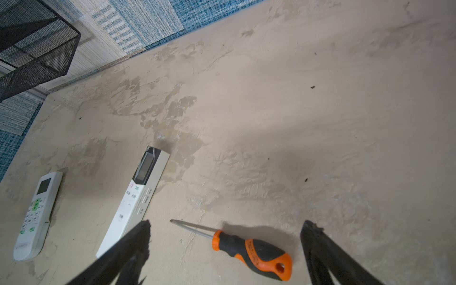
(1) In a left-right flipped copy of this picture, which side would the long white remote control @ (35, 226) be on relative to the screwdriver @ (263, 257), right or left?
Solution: right
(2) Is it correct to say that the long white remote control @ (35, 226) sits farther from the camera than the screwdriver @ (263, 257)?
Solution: yes
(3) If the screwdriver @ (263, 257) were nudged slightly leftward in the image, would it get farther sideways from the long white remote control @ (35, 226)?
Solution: no
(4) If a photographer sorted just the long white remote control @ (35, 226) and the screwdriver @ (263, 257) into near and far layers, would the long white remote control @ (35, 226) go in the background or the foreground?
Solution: the background
